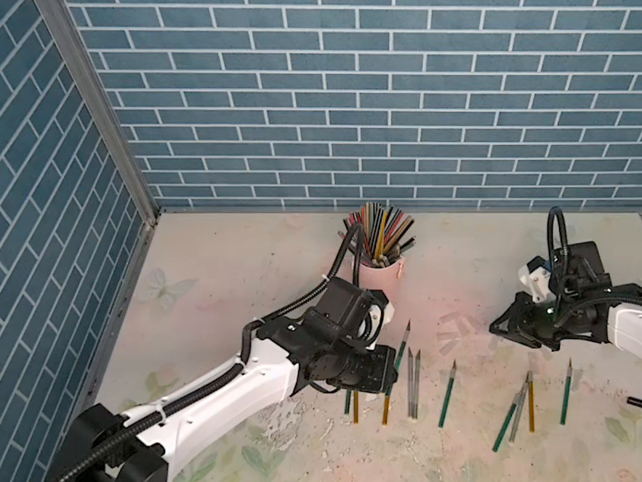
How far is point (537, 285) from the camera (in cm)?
85.8
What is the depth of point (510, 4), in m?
0.907
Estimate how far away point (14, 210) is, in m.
0.814
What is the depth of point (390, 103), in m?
1.052
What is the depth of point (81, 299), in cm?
100.1
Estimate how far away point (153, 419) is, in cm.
46.8
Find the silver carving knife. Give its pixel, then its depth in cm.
(515, 413), 92.5 cm
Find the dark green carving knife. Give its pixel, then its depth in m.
(510, 413), 0.925 m
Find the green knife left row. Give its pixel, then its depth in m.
(446, 413), 0.925 m
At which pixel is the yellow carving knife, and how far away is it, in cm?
(528, 378), 96.7 cm
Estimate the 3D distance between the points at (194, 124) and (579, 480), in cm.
97.0
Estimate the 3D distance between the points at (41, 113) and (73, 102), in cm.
12.1
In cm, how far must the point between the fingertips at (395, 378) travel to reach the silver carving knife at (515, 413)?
24.0
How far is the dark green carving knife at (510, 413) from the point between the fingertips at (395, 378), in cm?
23.2
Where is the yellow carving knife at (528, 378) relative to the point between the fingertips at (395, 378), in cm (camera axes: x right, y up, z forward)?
24.3, -3.0, 13.0
